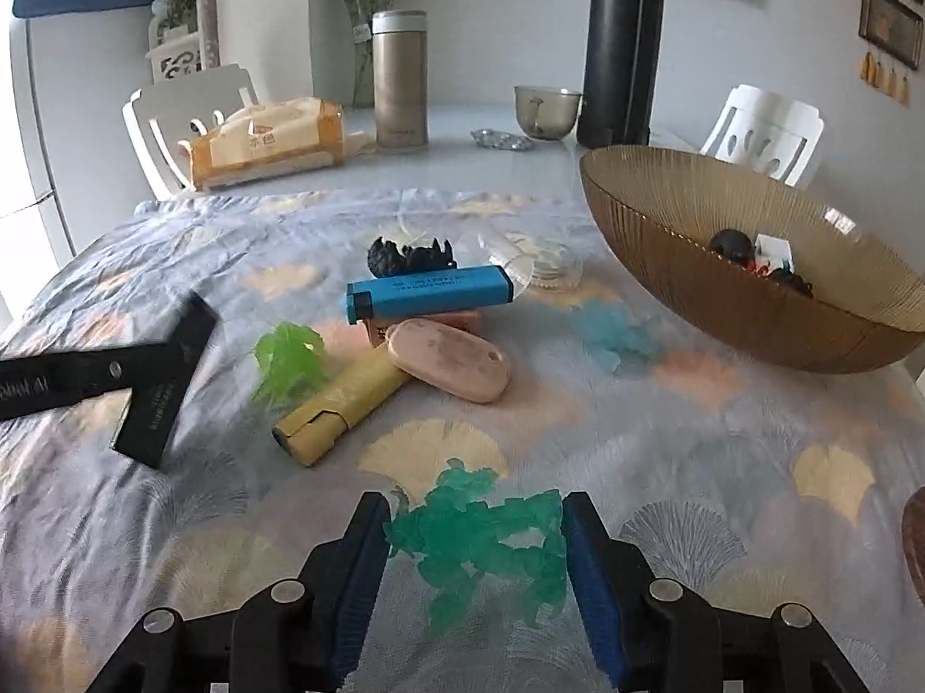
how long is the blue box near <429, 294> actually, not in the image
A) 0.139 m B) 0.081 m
B) 0.081 m
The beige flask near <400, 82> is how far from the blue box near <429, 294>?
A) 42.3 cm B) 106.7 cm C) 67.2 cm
A) 42.3 cm
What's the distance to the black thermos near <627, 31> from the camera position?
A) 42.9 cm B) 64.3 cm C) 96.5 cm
A) 42.9 cm
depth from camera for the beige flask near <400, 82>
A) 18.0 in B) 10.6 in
A) 18.0 in
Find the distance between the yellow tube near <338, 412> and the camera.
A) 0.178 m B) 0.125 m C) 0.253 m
A) 0.178 m
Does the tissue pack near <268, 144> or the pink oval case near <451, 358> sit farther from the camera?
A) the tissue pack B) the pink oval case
A) the tissue pack
